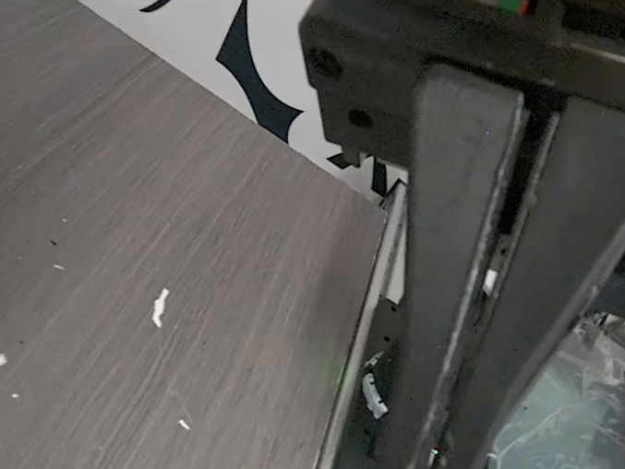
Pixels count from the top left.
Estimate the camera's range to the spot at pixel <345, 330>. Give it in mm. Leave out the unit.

555

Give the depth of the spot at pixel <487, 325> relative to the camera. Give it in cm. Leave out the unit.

9.7

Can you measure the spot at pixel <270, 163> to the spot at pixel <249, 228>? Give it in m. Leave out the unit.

0.105

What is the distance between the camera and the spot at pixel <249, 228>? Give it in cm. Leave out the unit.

58.3

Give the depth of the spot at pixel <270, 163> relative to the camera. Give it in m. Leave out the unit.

0.665

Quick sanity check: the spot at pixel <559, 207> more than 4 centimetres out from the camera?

Yes

